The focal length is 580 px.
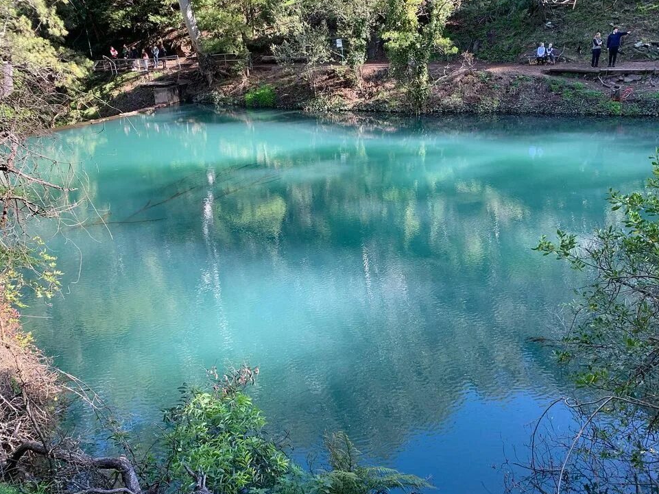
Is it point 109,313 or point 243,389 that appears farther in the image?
point 109,313

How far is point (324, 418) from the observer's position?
7702mm

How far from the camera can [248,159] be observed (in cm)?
2233

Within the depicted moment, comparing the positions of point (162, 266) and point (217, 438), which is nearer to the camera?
point (217, 438)

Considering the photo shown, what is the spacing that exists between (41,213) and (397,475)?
14.2 feet

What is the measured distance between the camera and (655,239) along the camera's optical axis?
4.99 meters

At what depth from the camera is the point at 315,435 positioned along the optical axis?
24.3ft

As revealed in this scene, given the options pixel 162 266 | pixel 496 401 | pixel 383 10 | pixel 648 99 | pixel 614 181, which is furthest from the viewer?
pixel 383 10

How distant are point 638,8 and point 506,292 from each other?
23946mm

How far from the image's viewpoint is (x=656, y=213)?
214 inches

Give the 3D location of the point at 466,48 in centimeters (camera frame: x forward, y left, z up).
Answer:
(3080, -738, 1070)

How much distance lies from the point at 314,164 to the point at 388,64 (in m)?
11.7

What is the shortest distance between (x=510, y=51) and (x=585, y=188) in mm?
15792

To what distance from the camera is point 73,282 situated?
12337 mm

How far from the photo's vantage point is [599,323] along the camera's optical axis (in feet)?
18.7

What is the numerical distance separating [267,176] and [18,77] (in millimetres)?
14024

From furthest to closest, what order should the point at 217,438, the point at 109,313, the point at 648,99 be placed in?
1. the point at 648,99
2. the point at 109,313
3. the point at 217,438

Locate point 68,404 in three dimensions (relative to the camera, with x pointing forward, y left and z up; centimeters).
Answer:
(806, 359, -218)

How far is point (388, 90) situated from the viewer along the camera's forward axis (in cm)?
2844

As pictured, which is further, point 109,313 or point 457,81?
point 457,81

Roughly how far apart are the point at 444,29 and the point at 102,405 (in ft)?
87.4

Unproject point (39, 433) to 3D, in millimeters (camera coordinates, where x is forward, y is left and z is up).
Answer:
(5744, 2847, -1832)

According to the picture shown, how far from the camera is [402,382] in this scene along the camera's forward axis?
329 inches
